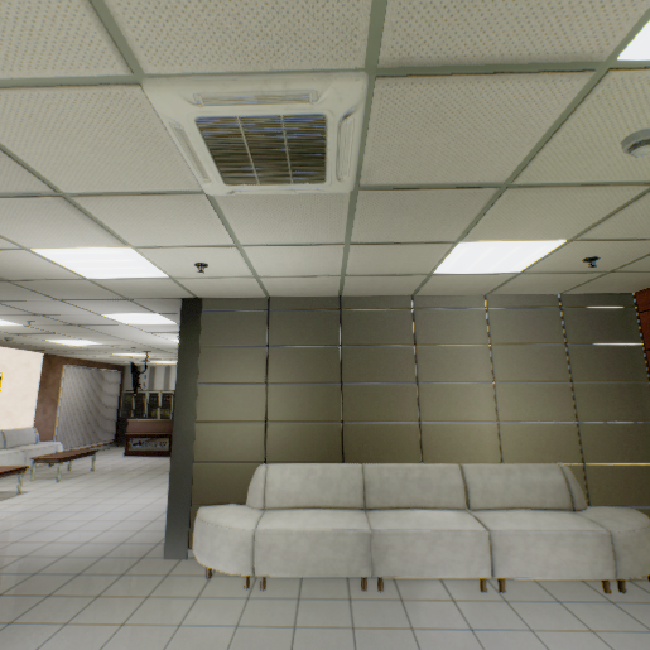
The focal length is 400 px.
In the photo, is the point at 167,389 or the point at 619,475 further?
the point at 167,389

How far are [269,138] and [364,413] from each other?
403cm

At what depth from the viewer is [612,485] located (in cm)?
522

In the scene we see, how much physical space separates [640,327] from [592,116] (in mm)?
4676

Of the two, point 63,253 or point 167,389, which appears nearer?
point 63,253

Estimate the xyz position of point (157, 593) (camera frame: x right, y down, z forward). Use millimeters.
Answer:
(-1697, 2695, 4157)

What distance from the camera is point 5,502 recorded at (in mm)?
7620

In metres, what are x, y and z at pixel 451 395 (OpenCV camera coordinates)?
(1.65, 0.91, 5.41)

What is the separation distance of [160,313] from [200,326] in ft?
4.97

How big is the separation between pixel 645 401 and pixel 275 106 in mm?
5977

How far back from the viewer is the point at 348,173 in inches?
95.0

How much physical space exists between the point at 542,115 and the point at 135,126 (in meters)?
2.06

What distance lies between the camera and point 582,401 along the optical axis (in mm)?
5393

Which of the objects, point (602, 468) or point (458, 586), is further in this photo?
point (602, 468)

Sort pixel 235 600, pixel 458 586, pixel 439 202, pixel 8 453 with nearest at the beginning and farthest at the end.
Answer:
pixel 439 202 → pixel 235 600 → pixel 458 586 → pixel 8 453

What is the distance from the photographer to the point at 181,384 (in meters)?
5.41

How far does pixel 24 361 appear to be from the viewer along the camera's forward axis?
11597 millimetres

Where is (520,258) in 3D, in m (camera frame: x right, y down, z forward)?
(1.98, -0.69, 4.13)

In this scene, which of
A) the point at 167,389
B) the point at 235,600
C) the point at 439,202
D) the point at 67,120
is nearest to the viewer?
the point at 67,120

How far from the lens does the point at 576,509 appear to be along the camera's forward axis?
4923 mm

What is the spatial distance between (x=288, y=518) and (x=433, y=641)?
1.77 meters

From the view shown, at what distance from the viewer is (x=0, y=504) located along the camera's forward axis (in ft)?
24.7

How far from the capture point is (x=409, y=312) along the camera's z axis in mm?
5603
